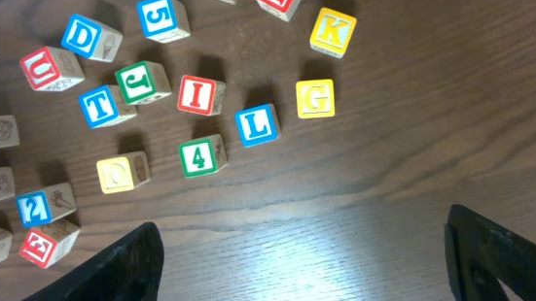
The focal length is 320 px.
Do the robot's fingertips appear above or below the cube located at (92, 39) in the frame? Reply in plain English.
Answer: In the frame, the robot's fingertips are below the cube located at (92, 39).
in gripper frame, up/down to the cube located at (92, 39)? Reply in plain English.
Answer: Roughly 2.6 centimetres up.
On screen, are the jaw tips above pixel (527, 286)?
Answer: Yes.
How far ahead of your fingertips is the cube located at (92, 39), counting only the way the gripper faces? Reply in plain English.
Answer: Something like 20.3 centimetres.
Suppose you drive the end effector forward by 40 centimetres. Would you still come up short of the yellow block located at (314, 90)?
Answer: No.
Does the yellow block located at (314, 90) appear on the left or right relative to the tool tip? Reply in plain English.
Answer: Right, judging by the image.
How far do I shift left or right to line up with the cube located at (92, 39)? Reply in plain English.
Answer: Probably 17.4 centimetres left.
